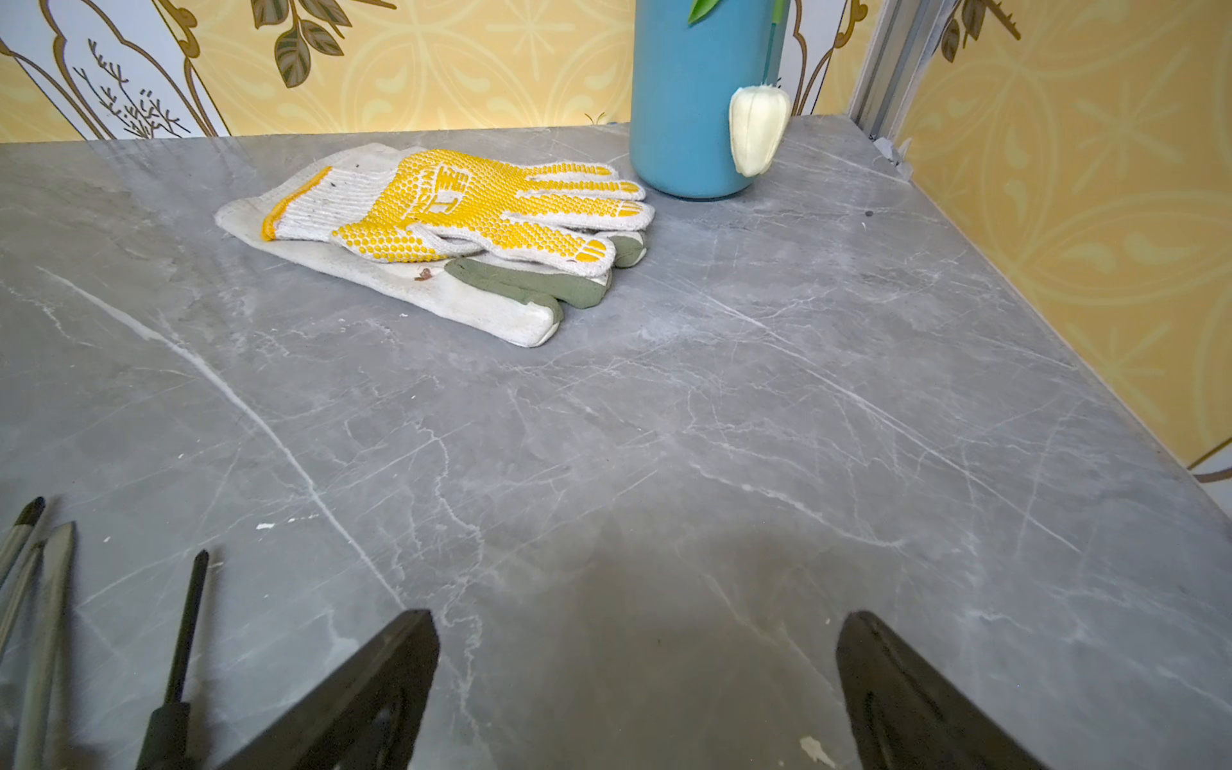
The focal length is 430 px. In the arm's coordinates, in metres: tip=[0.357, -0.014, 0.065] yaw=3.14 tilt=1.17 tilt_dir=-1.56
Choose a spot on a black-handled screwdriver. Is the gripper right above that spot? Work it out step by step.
Black-handled screwdriver: pixel (164, 747)
Where the gripper would land: (632, 684)
Error right in the image ~ -0.135 m
Error up in the image ~ -0.016 m
Image right, in the arm's axes = (cos(yaw), sin(yaw)) = (cos(3.14), sin(3.14)) = (-1.000, 0.002)
Image up, in the arm's axes = (-sin(yaw), cos(yaw)) = (-0.002, -1.000)
Move = error right * image right + error up * image up = -0.135 * (-1.000, 0.002) + (-0.016) * (-0.002, -1.000) = (0.135, 0.016) m
New position = tip + move = (0.357, -0.014) + (0.135, 0.016) = (0.492, 0.002) m
Length of the move = sqrt(0.135**2 + 0.016**2) = 0.136 m
Lined up (within 0.02 m)? 0.136 >= 0.02, so no
